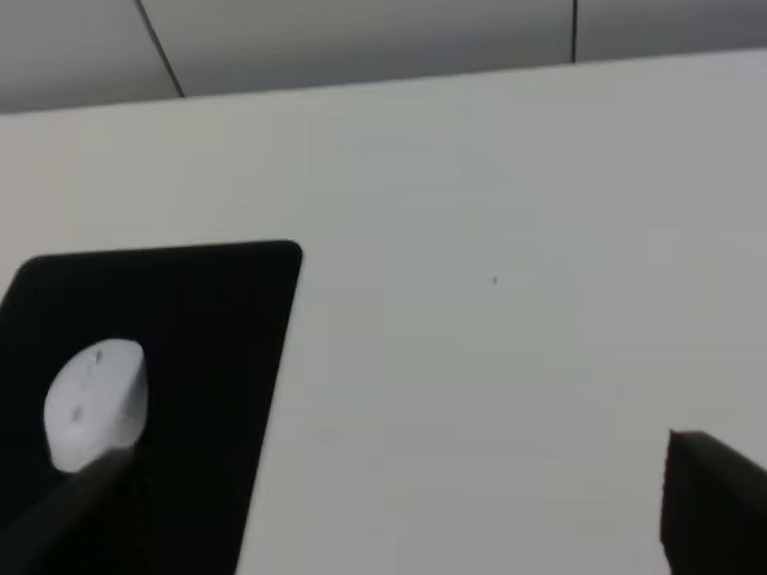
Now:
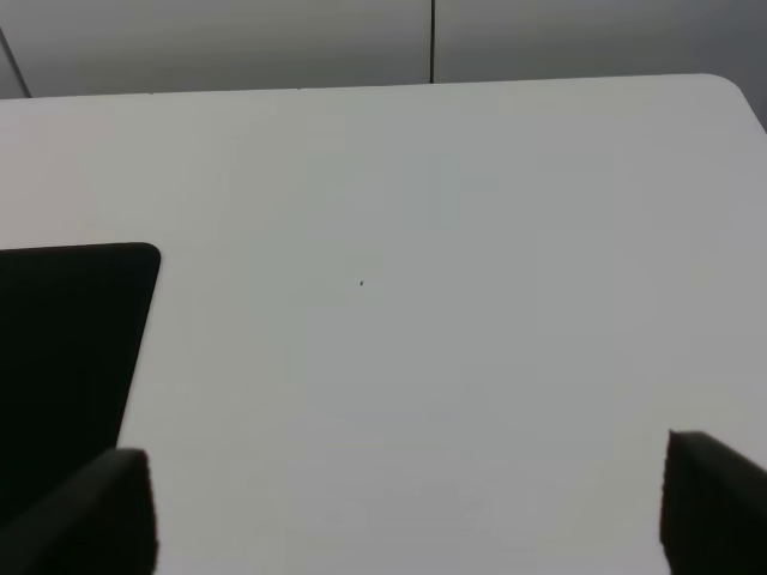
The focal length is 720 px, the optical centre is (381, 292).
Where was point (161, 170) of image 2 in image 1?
[302, 167]
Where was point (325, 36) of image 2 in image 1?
[462, 18]
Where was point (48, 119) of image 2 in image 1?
[200, 116]
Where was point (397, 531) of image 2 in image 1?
[526, 543]
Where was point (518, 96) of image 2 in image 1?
[668, 76]
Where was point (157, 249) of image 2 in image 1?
[298, 246]
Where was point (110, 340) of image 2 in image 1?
[257, 337]
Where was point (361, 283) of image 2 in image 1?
[493, 284]
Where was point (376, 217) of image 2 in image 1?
[510, 214]
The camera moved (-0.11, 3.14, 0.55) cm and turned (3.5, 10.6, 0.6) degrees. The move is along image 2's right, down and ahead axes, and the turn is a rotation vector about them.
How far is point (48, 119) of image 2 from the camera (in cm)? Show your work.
Match in image 1: (200, 116)
Lens distortion: small
With the camera's turn undone = (200, 116) rotated by (-3.5, -10.6, -0.6) degrees = (51, 155)
Disparity in y = 155 - 119 = 36 px
Pixels from centre = 155 - 292 = -137 px
Depth = (focal length × move down - pixels from centre × move ahead) / disparity = (720 × 3.14 - (-137) × 0.55) / 36 = (2260.8 - (-75.35)) / 36 = 2336.15 / 36 = 64.9 cm
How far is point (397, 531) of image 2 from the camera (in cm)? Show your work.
Match in image 1: (526, 543)
Lens distortion: small
With the camera's turn undone = (526, 543) rotated by (-3.5, -10.6, -0.6) degrees = (395, 587)
Disparity in y = 587 - 531 = 56 px
Pixels from centre = 587 - 292 = 295 px
Depth = (focal length × move down - pixels from centre × move ahead) / disparity = (720 × 3.14 - 295 × 0.55) / 56 = (2260.8 - 162.25) / 56 = 2098.55 / 56 = 37.5 cm
